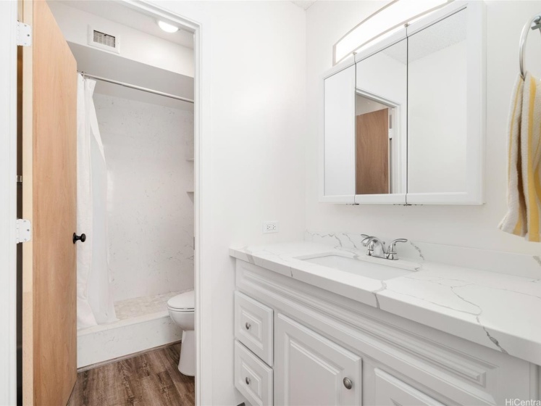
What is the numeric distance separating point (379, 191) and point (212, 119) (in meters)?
0.96

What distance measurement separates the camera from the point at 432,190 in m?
1.14

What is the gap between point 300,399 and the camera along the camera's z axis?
1.05 meters

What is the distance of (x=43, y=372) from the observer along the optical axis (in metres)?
1.15

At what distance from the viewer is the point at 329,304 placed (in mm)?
950

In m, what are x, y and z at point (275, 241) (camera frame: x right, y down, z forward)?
(0.03, 0.25, 1.68)

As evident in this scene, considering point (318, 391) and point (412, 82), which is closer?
point (318, 391)

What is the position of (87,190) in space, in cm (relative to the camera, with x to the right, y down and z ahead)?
(-123, -9, 173)

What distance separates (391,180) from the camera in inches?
50.9

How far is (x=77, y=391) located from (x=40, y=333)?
774mm

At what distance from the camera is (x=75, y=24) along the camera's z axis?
169cm

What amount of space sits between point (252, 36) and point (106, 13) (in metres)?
1.05

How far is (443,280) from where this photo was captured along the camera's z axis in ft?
2.99

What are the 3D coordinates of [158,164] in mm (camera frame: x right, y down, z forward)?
(-1178, -407, 2718)

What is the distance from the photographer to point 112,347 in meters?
1.88

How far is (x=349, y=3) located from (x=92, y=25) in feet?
5.50

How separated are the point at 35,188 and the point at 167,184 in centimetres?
174

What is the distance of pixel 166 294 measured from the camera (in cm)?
270

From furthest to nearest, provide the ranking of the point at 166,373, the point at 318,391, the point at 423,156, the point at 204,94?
the point at 166,373 > the point at 204,94 > the point at 423,156 > the point at 318,391

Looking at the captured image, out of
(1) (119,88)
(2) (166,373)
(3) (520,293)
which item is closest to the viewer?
(3) (520,293)

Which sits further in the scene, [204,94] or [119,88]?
[119,88]

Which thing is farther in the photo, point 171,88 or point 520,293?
point 171,88

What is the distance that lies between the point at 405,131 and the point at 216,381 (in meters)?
1.61
